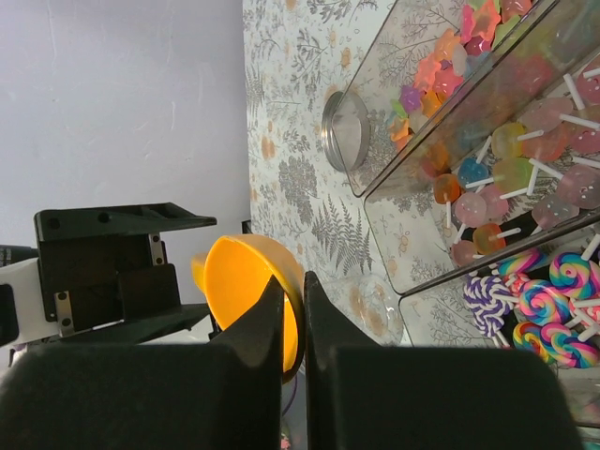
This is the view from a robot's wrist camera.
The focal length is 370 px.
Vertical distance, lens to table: 211 millimeters.
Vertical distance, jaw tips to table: 161 millimeters.
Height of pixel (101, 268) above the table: 255 millimeters.
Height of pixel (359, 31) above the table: 0 millimeters.
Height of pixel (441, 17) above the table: 0 millimeters.
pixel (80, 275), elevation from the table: 269 millimeters.
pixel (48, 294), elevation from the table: 291 millimeters.
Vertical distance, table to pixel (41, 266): 292 millimeters.
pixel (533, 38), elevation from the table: 53 millimeters.
